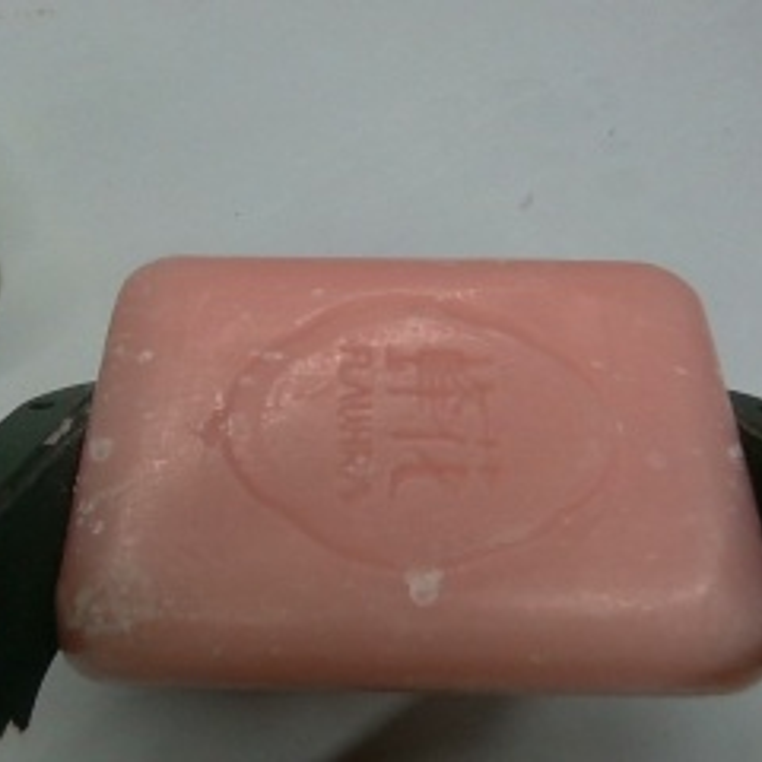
From the lens, the pink soap bar is about 7.1 cm away.
The physical width of the pink soap bar comes out to 4.8 cm.
The longest side of the pink soap bar is approximately 7.2 cm.
